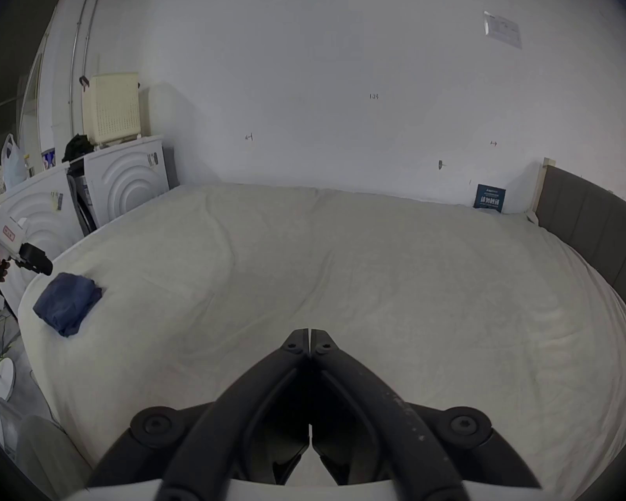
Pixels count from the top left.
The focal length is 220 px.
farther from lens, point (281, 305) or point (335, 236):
point (335, 236)
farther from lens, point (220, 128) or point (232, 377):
point (220, 128)
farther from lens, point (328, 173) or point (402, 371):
point (328, 173)
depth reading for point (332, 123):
36.1 in
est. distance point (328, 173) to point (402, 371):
37.4 in
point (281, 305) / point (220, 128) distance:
44.6 in
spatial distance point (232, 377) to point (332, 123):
40.4 in
